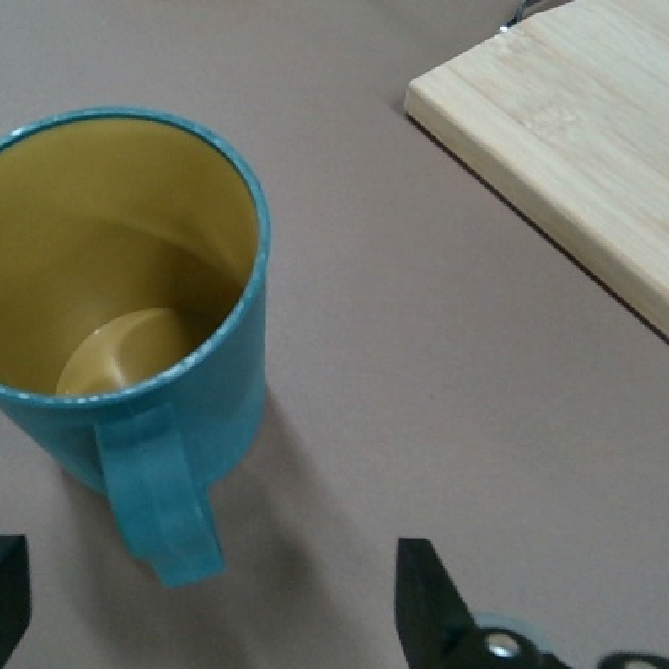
Toward the handle at <155, 496> in the image: is the cup at <88, 263> moved up or down?
A: down
B: up

A: down

To open up space between the gripper and the cup at <88, 263>, which way should the gripper move sideways?
A: right
B: left

A: right

Does the handle at <155, 496> have to move farther from or closer to the camera to get to the cup at <88, 263>?
A: closer
B: farther

B: farther

Horizontally speaking, does the handle at <155, 496> need to move left or right to be in the middle of the image?
A: right
B: left

A: right

